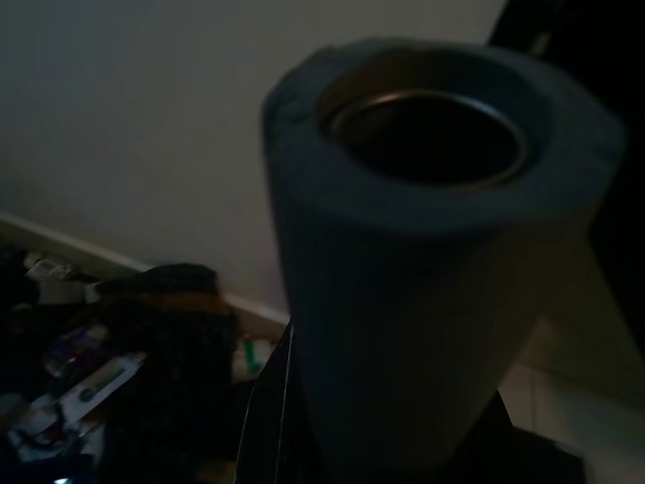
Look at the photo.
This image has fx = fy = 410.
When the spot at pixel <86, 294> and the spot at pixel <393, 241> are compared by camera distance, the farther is the spot at pixel <86, 294>.
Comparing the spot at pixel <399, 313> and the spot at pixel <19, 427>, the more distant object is the spot at pixel <19, 427>.
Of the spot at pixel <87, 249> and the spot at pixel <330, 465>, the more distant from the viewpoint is the spot at pixel <87, 249>.
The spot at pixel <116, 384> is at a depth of 72.1 cm.
